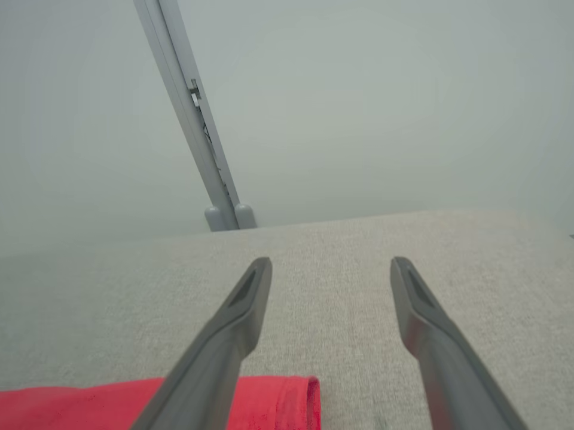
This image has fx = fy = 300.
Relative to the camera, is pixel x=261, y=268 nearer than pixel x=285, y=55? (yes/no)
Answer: Yes.
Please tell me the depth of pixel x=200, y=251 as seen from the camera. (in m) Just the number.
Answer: 0.352
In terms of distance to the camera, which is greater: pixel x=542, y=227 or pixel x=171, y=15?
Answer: pixel x=171, y=15
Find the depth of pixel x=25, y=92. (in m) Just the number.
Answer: 0.616
